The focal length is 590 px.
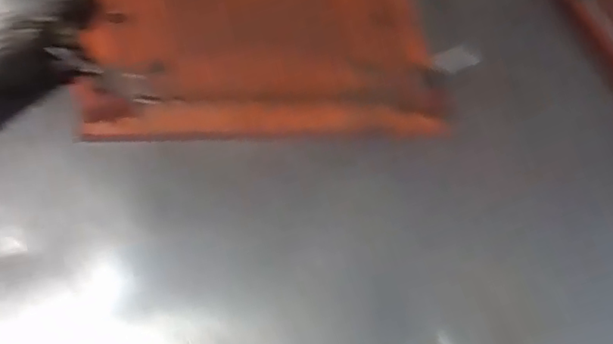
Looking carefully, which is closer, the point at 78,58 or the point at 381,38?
the point at 78,58

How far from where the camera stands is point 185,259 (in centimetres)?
42.2

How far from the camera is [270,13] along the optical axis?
1.718 ft

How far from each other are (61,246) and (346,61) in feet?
0.919

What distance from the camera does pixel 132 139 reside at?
448 millimetres

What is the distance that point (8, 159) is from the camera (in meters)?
0.415

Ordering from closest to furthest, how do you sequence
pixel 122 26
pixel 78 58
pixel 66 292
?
pixel 66 292 → pixel 78 58 → pixel 122 26

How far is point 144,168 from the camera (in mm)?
445

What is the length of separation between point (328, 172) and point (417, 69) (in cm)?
12.5

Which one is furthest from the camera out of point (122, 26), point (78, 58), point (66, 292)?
point (122, 26)

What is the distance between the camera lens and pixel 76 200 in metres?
0.420

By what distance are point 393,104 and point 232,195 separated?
0.531ft

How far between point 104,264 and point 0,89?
172mm

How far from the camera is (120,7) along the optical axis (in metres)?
0.507

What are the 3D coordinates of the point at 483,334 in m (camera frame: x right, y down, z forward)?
(0.139, 0.129, 0.492)

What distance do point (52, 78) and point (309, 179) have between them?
0.225m

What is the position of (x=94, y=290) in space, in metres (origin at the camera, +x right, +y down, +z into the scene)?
(-0.147, 0.082, 0.395)

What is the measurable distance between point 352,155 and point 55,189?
238 mm

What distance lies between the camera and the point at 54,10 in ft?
1.377

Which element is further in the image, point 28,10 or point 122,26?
point 122,26

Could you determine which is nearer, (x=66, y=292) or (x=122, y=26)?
(x=66, y=292)

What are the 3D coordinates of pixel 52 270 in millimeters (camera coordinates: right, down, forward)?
(-178, 69, 396)

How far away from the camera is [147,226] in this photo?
1.401ft
